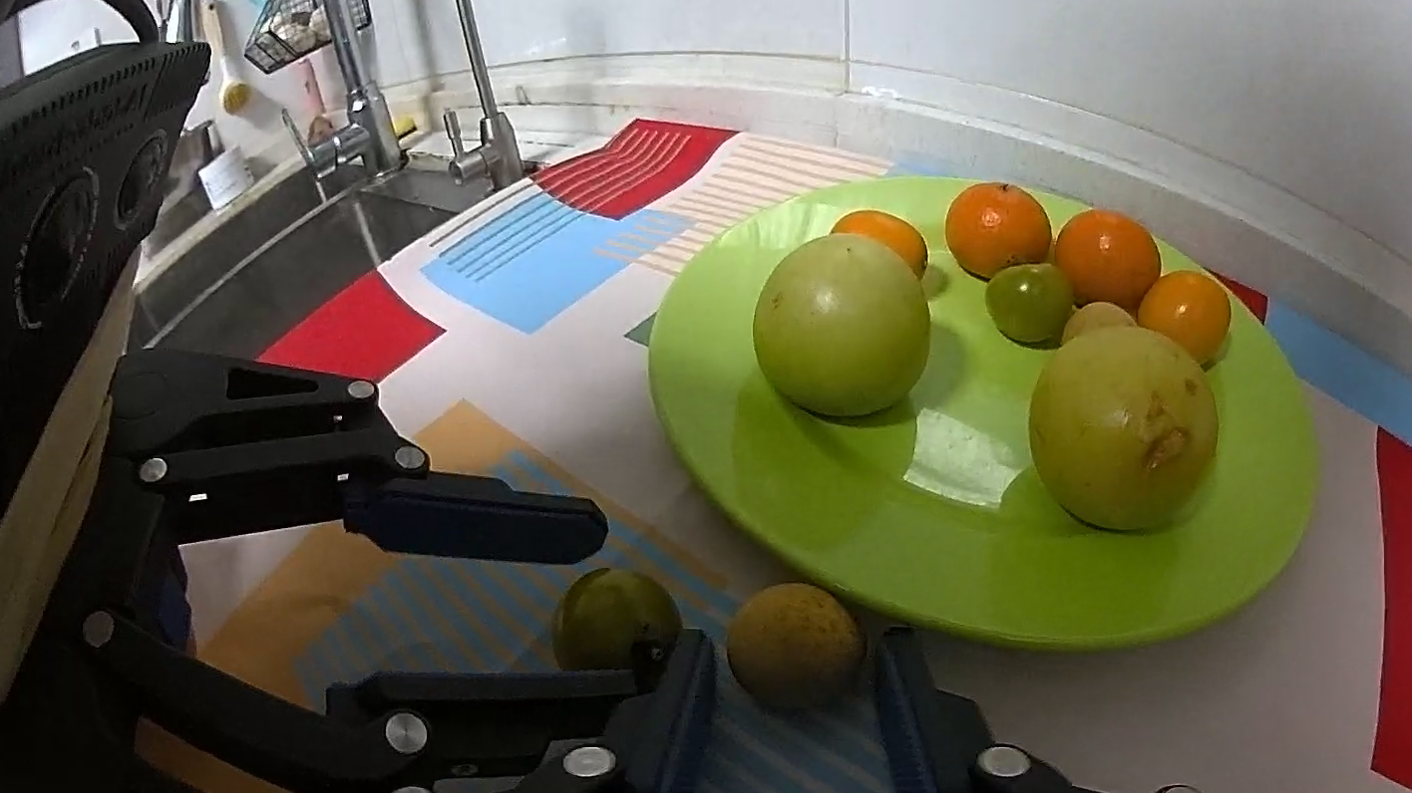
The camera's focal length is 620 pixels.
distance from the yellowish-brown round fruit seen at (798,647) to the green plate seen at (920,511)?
5.1 centimeters
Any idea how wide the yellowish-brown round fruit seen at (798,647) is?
2.7 centimeters
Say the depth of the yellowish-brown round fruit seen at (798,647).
11.4 centimeters
